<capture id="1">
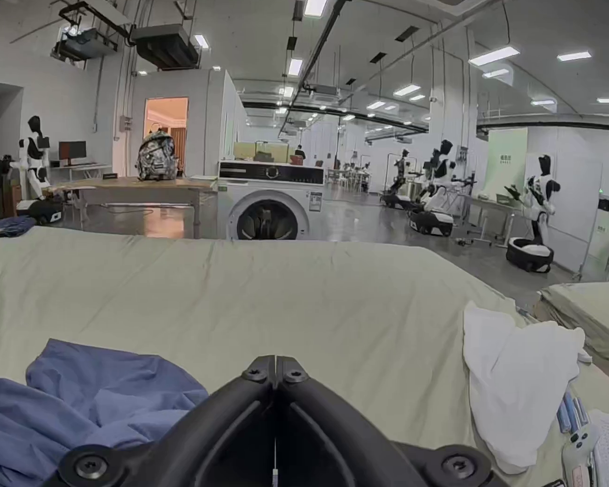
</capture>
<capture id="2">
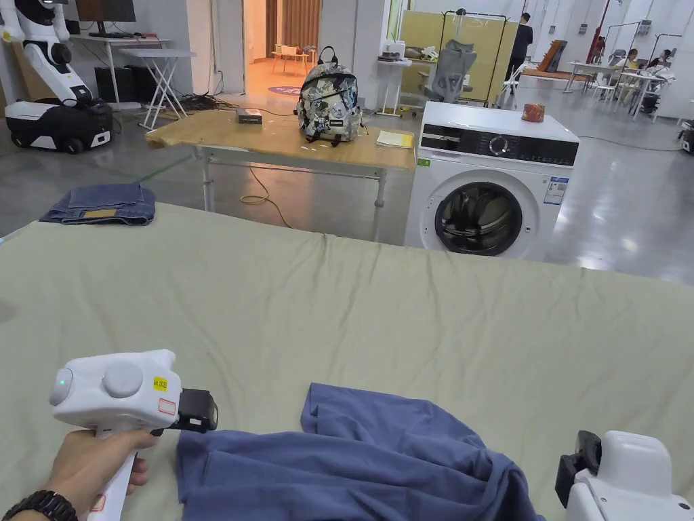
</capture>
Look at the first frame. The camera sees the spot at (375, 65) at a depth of 24.5 feet.
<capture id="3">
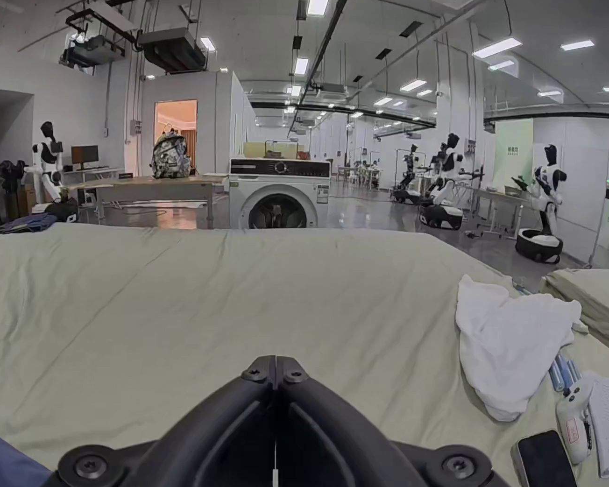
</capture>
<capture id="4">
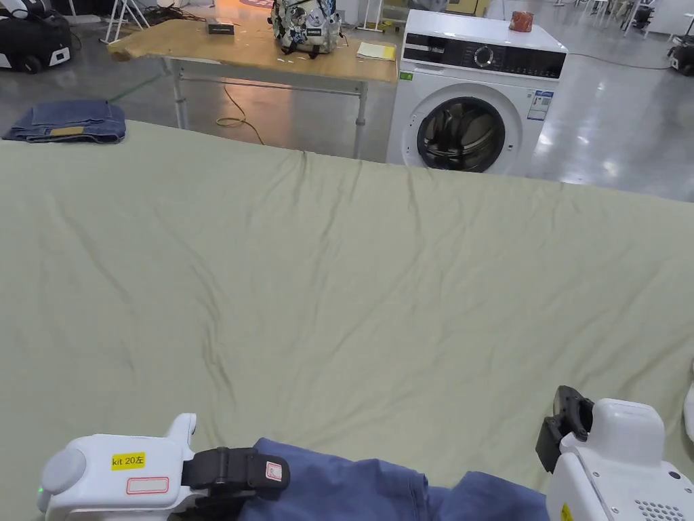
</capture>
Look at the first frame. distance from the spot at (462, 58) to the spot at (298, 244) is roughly 24.6 feet
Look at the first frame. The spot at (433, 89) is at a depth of 18.9 feet.
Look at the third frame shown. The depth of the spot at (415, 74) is 21.5 feet.
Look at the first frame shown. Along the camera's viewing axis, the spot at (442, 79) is 17.4 feet out.
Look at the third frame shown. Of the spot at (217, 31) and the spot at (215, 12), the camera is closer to the spot at (215, 12).
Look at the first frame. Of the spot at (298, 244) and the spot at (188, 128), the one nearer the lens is the spot at (298, 244).
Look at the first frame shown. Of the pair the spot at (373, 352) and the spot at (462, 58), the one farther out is the spot at (462, 58).
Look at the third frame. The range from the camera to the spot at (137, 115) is 16.8 feet.
